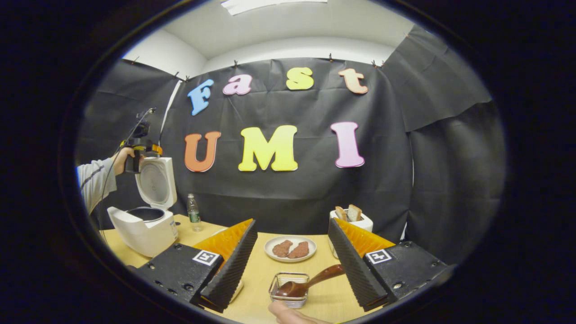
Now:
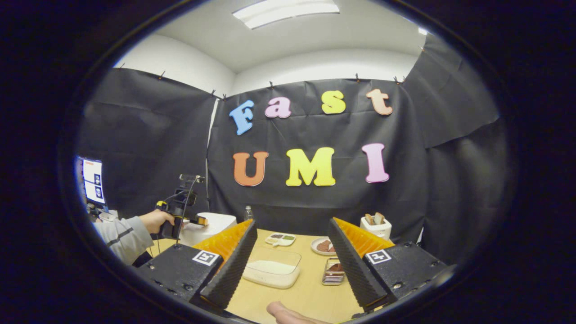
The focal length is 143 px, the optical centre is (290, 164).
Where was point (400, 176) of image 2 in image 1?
[377, 162]
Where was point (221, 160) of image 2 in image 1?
[173, 144]
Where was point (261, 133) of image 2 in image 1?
[216, 112]
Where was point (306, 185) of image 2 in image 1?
[262, 170]
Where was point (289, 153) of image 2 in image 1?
[243, 132]
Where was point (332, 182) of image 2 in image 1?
[293, 166]
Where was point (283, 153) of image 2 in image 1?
[237, 132]
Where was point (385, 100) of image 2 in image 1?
[360, 79]
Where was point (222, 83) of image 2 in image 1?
[191, 68]
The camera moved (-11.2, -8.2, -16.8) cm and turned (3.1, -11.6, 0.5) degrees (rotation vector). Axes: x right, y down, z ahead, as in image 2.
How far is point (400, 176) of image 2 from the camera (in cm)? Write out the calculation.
Same point in image 1: (377, 162)
Lens distortion: too large to triangulate
Depth by eye ≈ 77.9 cm
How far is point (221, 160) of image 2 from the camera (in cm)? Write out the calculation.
Same point in image 1: (173, 144)
Lens distortion: too large to triangulate
Depth by eye ≈ 115.0 cm
